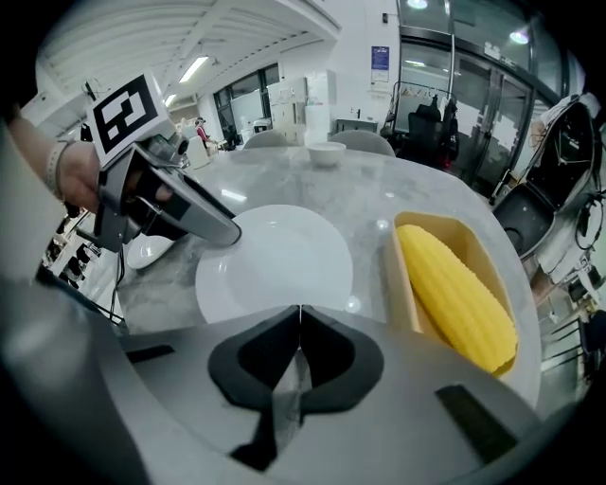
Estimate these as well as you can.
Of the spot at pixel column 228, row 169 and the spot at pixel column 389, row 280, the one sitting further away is the spot at pixel column 228, row 169.
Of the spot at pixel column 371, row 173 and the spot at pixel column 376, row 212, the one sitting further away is the spot at pixel column 371, row 173.
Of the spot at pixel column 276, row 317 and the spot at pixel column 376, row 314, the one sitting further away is the spot at pixel column 376, row 314.
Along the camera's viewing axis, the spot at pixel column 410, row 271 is eleven centimetres out.
